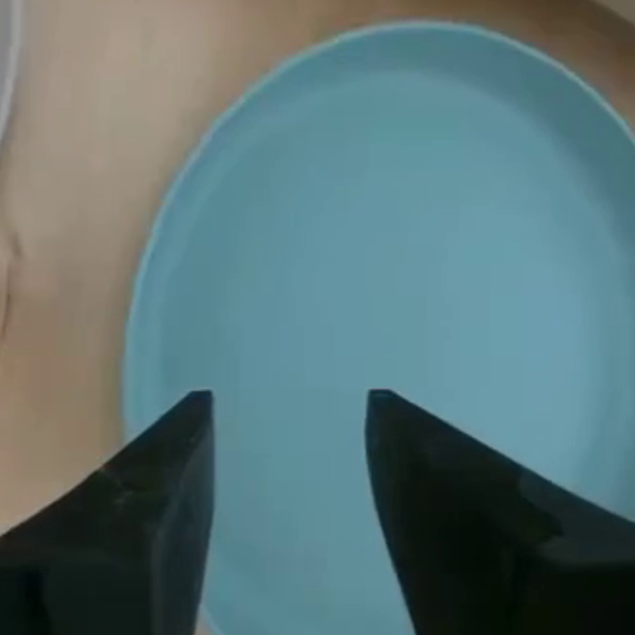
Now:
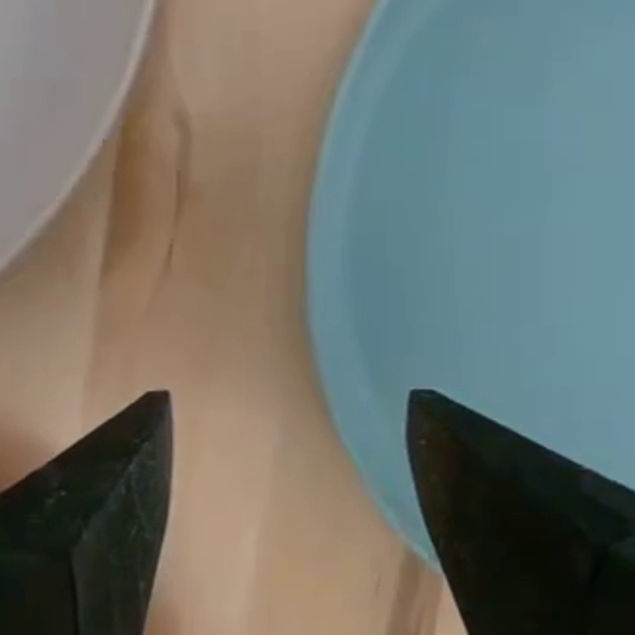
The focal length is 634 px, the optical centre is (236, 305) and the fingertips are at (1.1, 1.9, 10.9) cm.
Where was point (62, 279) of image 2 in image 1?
out of view
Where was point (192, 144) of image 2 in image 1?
[23, 266]
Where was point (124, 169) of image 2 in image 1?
out of view
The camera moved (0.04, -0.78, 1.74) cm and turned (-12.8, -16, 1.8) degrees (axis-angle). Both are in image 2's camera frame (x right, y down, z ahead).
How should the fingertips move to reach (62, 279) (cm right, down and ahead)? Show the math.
Match in image 1: out of view, so can't triangulate
Depth ≈ 13.2 cm
Right of the camera = (x − centre x) × depth / focal length = (62 − 236) × 13.2 / 634 = -3.6 cm
Down from the camera = (y − centre y) × depth / focal length = (279 − 305) × 13.2 / 634 = -0.5 cm
From the fingertips = (right, down, depth) − fingertips = (-3.6, -0.5, 13.2) − (1.1, 1.9, 10.9) = (-4.7, -2.4, 2.3) cm
Is that point where the fingertips would close? no
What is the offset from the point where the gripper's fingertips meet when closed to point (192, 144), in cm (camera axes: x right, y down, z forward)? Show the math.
Match in image 1: (23, 266)
Lens distortion: small
Corrected for the turn = (23, 266) rotated by (12.8, 16, -1.8) degrees = (201, 129)
Disparity in y = 129 − 144 = -15 px
Pixels from centre = 129 − 305 = -176 px
Depth = (focal length × move down − pixels from centre × move ahead) / disparity = (634 × (-0.78) − (-176) × 1.74) / (-15) = (-494.52 − (-306.24)) / (-15) = -188.28 / (-15) = 12.6 cm
Right of the camera = (x − centre x) × depth / focal length = (192 − 236) × 12.6 / 634 = -0.9 cm
Down from the camera = (y − centre y) × depth / focal length = (144 − 305) × 12.6 / 634 = -3.2 cm
From the fingertips = (right, down, depth) − fingertips = (-0.9, -3.2, 12.6) − (1.1, 1.9, 10.9) = (-2.0, -5.1, 1.7) cm
Is that point where the fingertips would close? no
